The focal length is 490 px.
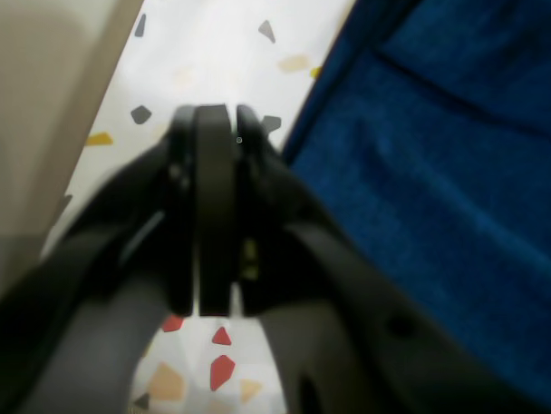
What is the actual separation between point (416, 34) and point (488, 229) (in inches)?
2.84

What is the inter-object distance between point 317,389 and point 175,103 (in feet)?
0.421

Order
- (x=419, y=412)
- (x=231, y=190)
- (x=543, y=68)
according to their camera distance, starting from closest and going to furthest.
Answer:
1. (x=419, y=412)
2. (x=231, y=190)
3. (x=543, y=68)

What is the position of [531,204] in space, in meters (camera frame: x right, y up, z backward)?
(0.088, 0.002, -0.186)

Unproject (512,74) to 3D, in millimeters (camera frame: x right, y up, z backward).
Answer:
(77, 44, -171)

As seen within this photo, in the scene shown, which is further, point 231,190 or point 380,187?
point 380,187

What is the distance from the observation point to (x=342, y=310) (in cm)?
6.9

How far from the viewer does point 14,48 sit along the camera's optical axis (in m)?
0.187

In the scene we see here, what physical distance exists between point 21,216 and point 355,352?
0.551 ft

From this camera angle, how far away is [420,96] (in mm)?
183

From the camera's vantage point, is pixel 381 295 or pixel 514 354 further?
pixel 514 354

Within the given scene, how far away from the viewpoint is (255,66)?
0.184m

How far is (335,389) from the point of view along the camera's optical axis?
72mm

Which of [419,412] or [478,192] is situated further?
[478,192]

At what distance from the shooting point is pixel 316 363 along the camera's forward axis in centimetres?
7.7

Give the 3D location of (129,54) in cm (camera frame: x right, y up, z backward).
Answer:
(-5.4, 5.6, -17.2)

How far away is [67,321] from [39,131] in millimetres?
151

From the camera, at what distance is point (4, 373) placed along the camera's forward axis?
0.175 ft

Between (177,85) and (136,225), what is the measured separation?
0.108 metres

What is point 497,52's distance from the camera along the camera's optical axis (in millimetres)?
169

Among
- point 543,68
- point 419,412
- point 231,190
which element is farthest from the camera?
point 543,68

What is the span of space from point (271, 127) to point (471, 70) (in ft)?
0.231

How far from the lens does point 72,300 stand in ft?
0.213
